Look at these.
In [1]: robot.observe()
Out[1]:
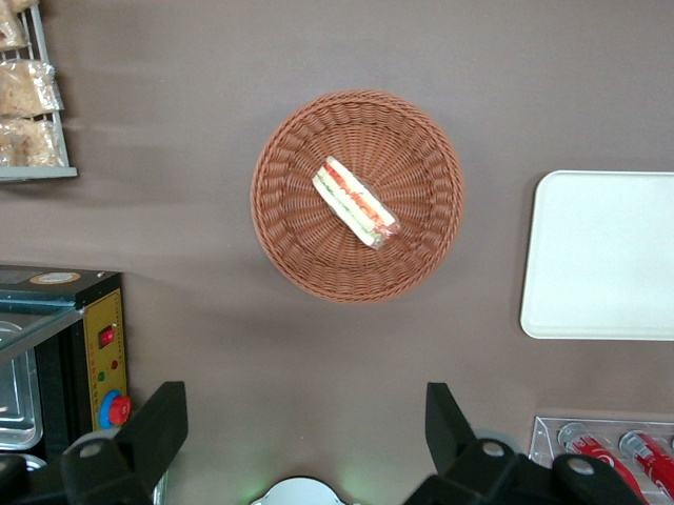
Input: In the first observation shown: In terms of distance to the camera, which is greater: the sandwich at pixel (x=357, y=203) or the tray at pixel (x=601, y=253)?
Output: The tray
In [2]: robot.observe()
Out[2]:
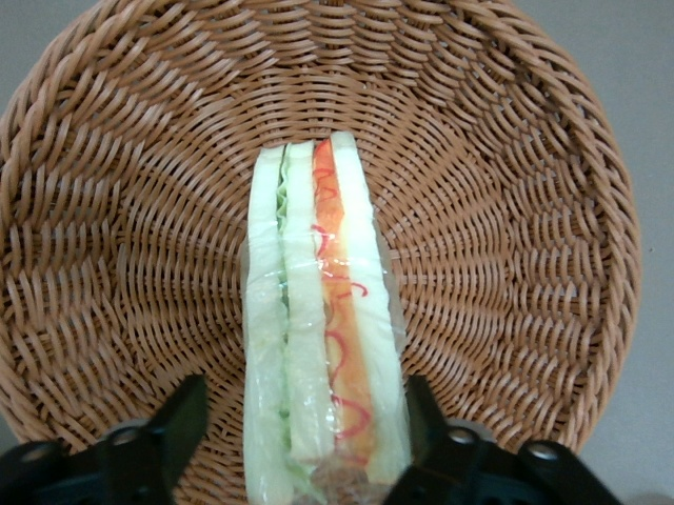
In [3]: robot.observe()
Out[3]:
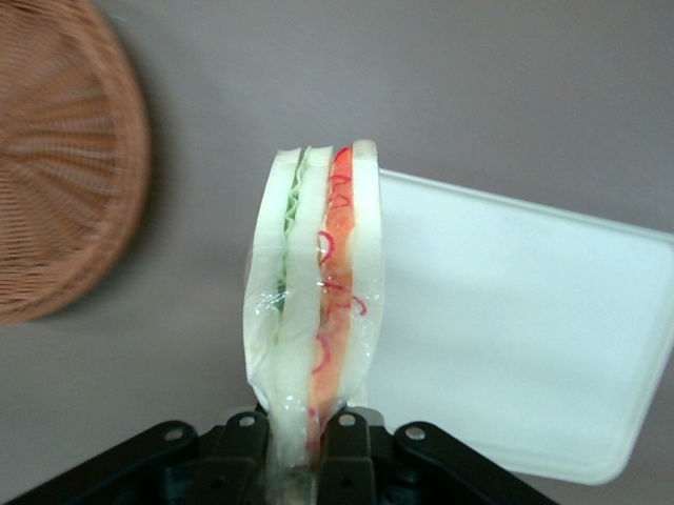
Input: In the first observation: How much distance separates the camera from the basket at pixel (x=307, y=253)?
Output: Roughly 622 mm
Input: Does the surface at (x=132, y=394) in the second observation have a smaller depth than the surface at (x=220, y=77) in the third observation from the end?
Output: Yes
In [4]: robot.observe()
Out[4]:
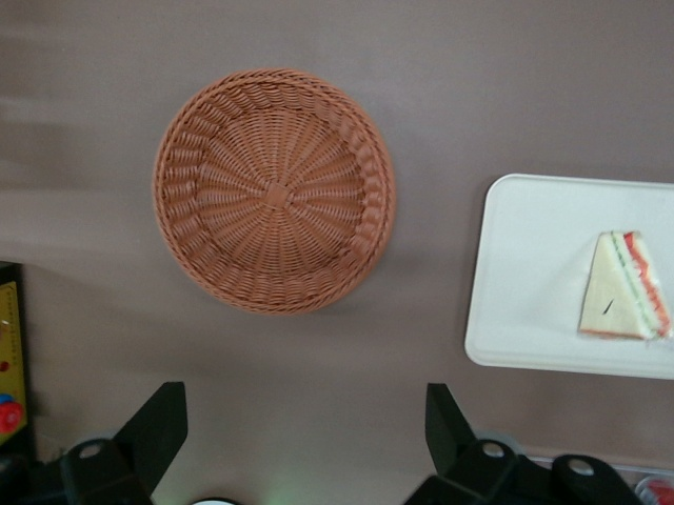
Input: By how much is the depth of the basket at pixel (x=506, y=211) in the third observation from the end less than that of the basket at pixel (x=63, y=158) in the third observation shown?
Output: 118 mm
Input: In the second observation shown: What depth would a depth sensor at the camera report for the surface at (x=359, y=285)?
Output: Roughly 144 mm
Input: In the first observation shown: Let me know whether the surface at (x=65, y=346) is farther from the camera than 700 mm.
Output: No
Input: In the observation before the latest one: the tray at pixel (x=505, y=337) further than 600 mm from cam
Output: No
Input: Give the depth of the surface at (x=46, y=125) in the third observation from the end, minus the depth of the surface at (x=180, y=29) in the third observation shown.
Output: -171 mm
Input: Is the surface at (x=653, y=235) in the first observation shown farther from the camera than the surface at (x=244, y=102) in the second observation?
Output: Yes
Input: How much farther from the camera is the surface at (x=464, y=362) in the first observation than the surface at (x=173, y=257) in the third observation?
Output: 300 mm
